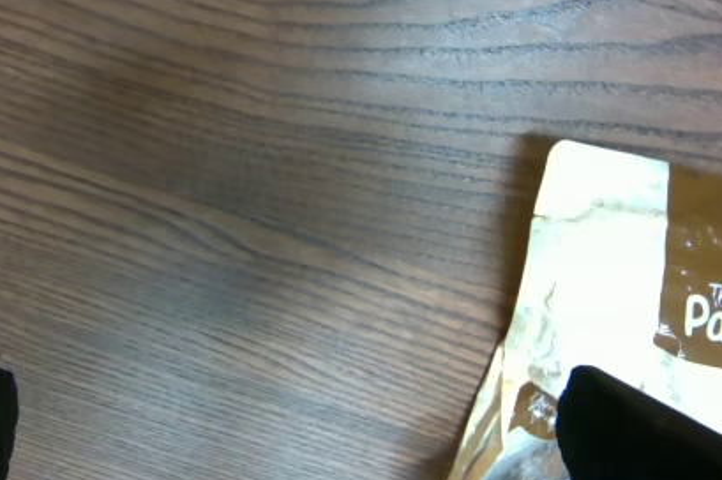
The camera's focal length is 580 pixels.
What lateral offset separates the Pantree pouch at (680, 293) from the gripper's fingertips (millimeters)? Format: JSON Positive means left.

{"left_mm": -134}

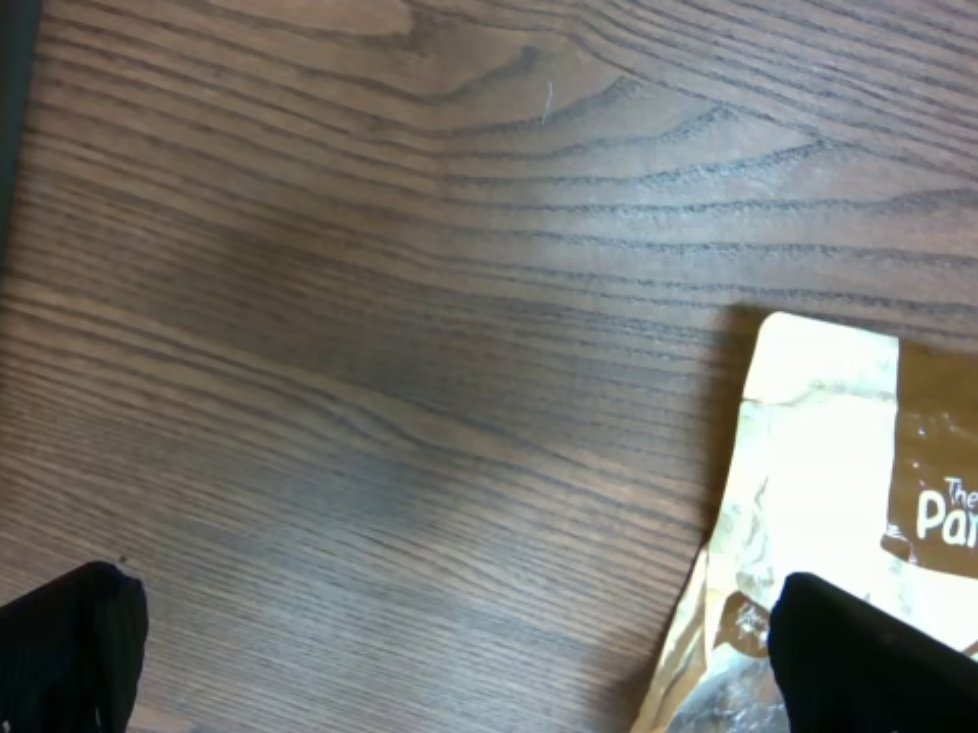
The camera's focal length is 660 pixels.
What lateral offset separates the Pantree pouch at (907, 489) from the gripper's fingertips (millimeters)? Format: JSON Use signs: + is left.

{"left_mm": -135}

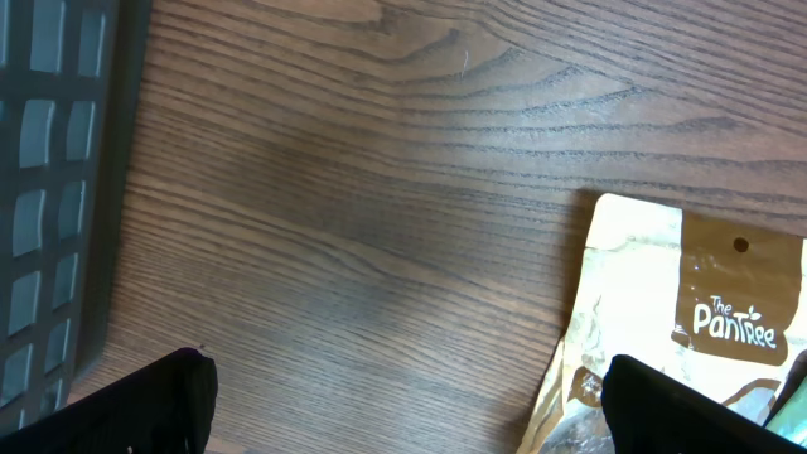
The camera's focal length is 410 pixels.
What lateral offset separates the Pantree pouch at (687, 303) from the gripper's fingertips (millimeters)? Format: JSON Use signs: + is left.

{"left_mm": -133}

